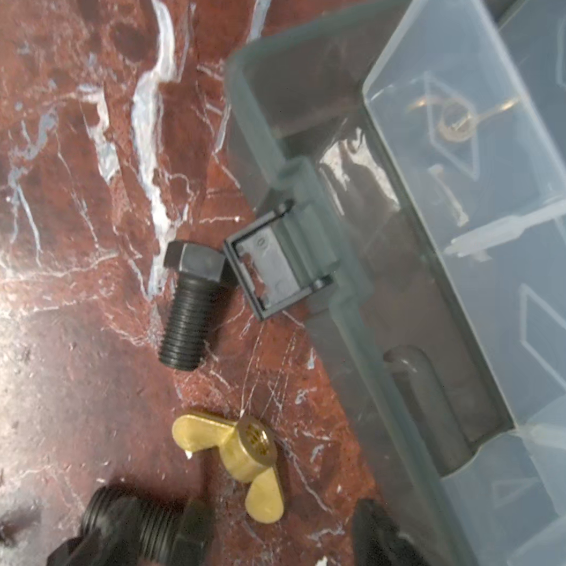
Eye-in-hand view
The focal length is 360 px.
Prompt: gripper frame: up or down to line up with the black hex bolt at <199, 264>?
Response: up

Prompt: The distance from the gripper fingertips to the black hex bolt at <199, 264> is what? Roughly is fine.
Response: ~0.07 m

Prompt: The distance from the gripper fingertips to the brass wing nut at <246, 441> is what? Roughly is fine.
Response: ~0.03 m

